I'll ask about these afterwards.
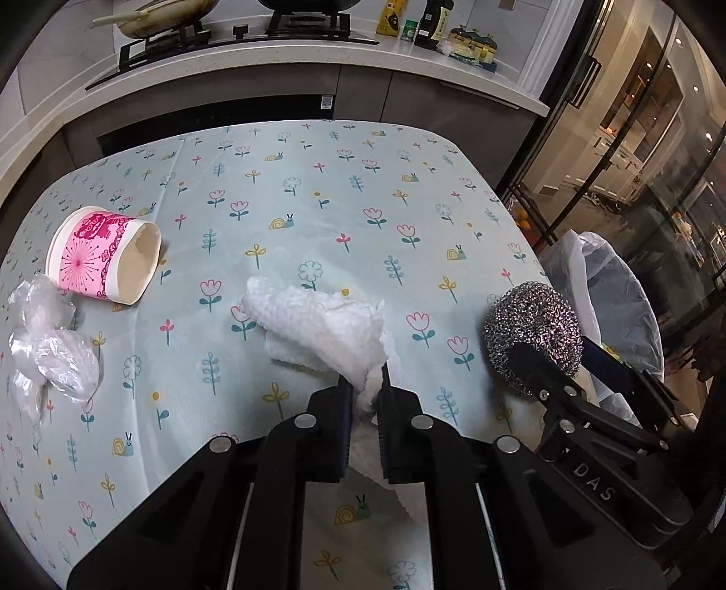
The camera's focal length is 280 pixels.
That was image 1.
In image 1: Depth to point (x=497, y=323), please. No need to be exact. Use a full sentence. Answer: Relative to the camera, point (x=497, y=323) sits at a depth of 0.15 metres.
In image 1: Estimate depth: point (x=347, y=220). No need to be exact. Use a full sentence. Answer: The depth at point (x=347, y=220) is 0.21 metres.
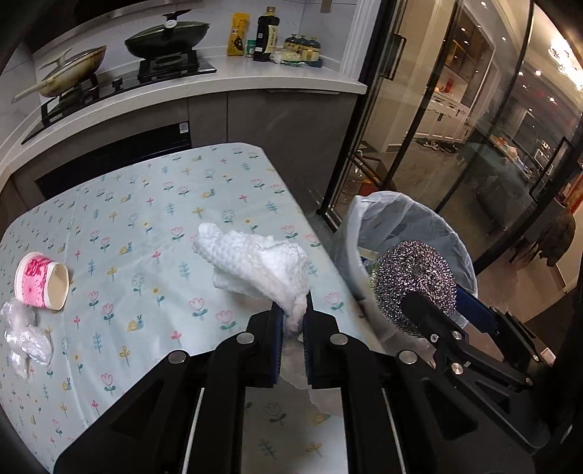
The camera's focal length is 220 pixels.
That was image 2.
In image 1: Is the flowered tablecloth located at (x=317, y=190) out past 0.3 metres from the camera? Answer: No
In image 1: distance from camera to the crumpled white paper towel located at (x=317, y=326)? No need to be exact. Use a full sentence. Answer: The z-distance from the camera to the crumpled white paper towel located at (x=317, y=326) is 0.11 metres.
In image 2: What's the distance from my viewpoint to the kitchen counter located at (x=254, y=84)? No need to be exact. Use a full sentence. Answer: The camera is separated from the kitchen counter located at (x=254, y=84) by 0.53 metres.
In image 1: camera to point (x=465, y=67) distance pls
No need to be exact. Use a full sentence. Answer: Point (x=465, y=67) appears at a camera distance of 0.53 metres.
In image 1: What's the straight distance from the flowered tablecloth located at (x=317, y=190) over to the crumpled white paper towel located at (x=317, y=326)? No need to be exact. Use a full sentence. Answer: Measured in 3D, the distance from the flowered tablecloth located at (x=317, y=190) to the crumpled white paper towel located at (x=317, y=326) is 0.15 metres.
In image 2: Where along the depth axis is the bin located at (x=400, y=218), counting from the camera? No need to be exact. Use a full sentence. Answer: The camera sees the bin located at (x=400, y=218) at a depth of 0.37 metres.
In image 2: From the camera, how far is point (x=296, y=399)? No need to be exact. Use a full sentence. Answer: The picture puts point (x=296, y=399) at a depth of 0.16 metres.
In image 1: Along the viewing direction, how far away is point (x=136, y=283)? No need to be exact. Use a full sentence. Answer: The depth at point (x=136, y=283) is 0.14 metres.
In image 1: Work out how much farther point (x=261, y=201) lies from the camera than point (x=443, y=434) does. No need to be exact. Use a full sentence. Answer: The depth gap between point (x=443, y=434) and the farther point (x=261, y=201) is 0.14 metres.
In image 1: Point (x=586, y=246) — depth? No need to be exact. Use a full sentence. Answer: The depth of point (x=586, y=246) is 0.26 metres.
